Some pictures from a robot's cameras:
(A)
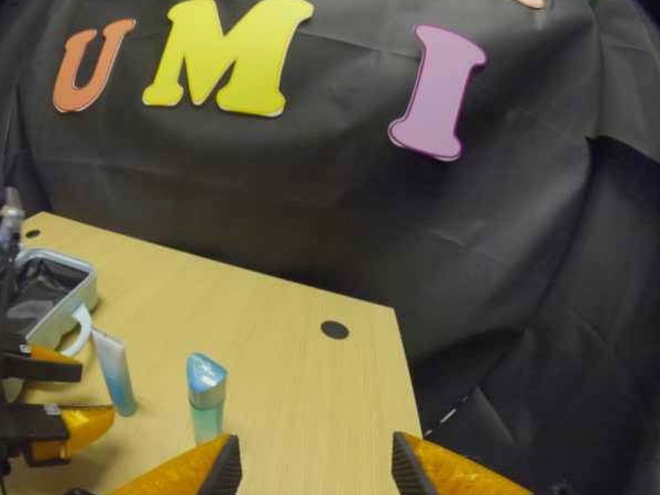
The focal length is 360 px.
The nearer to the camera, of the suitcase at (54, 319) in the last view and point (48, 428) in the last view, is point (48, 428) in the last view.
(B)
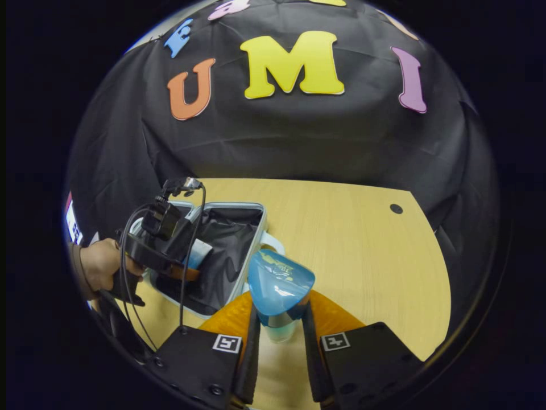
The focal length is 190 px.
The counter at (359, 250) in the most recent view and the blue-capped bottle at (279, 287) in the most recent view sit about 380 mm from each other.
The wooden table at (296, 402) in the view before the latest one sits 441 mm from the camera.
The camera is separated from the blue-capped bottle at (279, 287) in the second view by 90 mm.
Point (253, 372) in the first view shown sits 479 mm from the camera.
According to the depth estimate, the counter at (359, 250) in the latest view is 396 mm from the camera.
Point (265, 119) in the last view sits 606 mm from the camera.
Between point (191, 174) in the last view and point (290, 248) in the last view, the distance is 836 mm.
